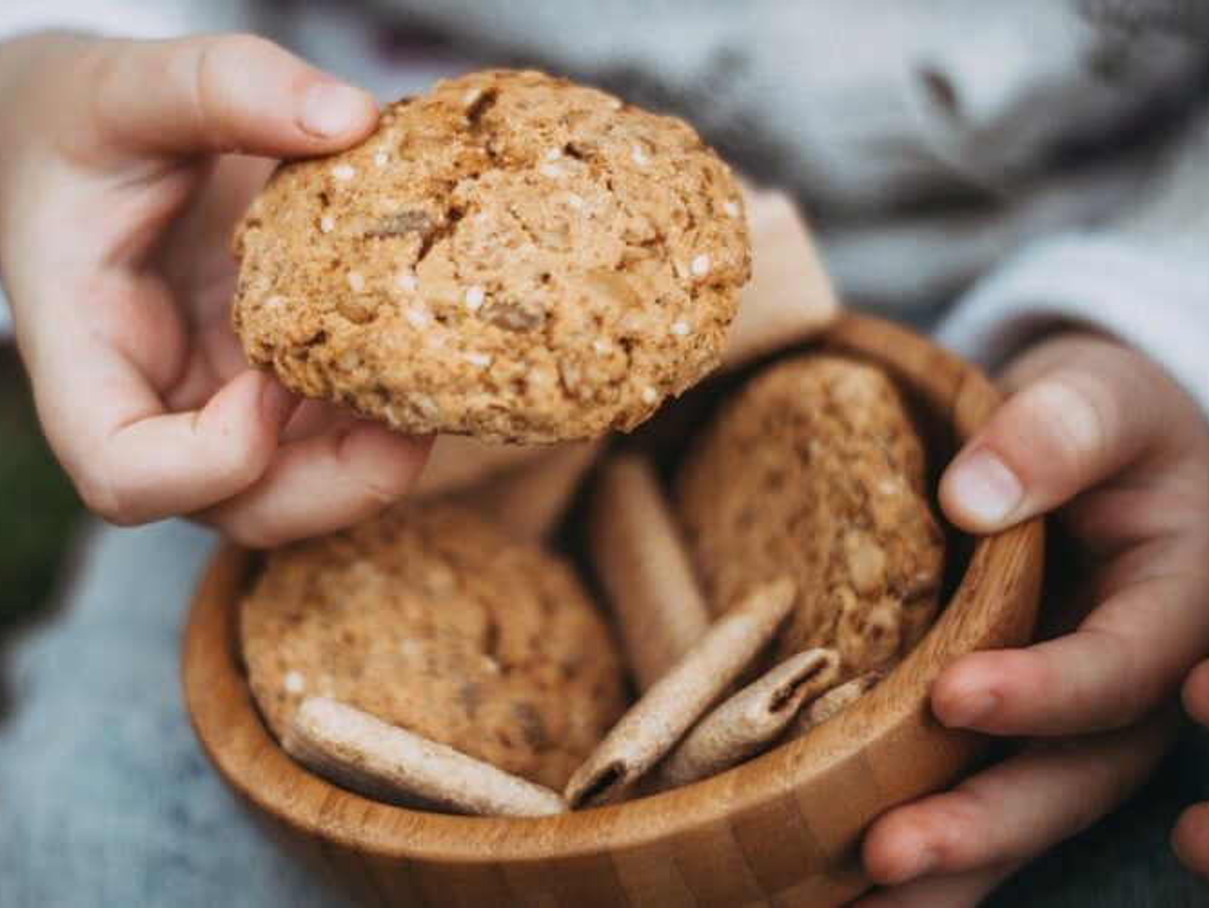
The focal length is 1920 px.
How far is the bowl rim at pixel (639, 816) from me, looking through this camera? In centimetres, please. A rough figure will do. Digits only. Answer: 26
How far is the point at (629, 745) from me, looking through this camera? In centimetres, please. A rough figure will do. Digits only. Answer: 28
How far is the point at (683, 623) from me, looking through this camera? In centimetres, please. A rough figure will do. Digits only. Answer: 33
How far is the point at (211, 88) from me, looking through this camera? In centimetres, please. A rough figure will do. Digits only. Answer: 30
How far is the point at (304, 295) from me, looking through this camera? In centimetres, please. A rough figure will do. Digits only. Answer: 28
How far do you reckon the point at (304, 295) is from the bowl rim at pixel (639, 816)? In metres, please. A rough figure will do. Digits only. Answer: 0.09
